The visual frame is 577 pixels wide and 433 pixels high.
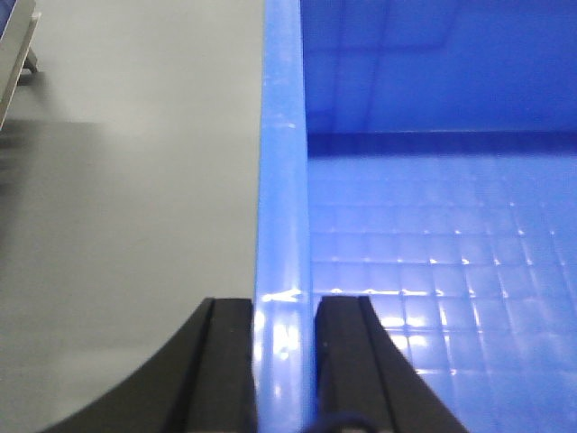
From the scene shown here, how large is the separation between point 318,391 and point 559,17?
290 mm

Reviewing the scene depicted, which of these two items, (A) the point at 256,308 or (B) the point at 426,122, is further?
(B) the point at 426,122

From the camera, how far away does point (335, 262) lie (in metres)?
0.30

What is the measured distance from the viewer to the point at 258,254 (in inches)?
5.24

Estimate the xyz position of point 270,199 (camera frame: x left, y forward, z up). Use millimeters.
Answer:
(2, 134, -1)

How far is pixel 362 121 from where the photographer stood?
13.43 inches

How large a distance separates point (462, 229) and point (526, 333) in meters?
0.07

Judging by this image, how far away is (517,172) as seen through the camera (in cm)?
33.0

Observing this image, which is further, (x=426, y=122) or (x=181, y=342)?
(x=426, y=122)

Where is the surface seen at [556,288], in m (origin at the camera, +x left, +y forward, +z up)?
(-0.186, 0.299, -0.061)

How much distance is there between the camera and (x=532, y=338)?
0.903 feet

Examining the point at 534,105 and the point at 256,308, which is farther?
the point at 534,105

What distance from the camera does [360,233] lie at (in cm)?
31.2

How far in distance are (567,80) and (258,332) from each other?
0.32 metres

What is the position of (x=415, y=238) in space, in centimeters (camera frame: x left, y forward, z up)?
(-9.2, 29.9, -2.8)

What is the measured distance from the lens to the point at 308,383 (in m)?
0.11

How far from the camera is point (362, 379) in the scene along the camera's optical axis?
8.3cm

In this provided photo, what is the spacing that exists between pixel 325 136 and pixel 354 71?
0.07 metres

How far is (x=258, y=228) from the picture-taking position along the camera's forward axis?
0.425 ft

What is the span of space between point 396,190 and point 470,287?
8.2cm

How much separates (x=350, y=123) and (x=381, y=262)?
0.11m
